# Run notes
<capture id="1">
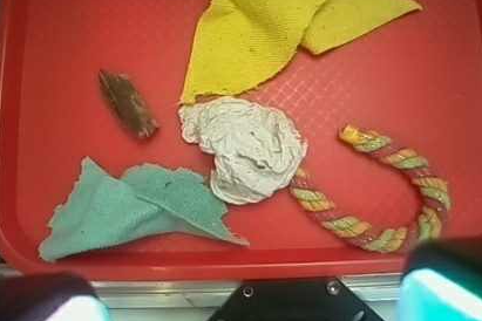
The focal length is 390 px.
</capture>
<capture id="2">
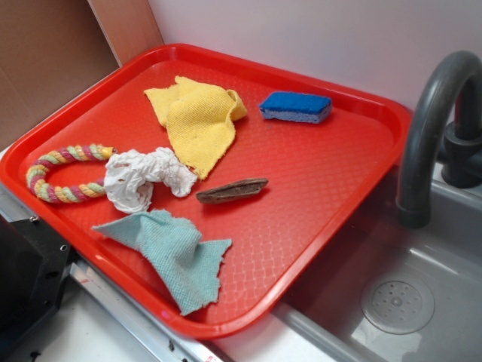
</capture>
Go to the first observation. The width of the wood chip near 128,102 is 24 mm.
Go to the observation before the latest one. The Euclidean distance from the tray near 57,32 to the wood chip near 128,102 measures 90 mm.
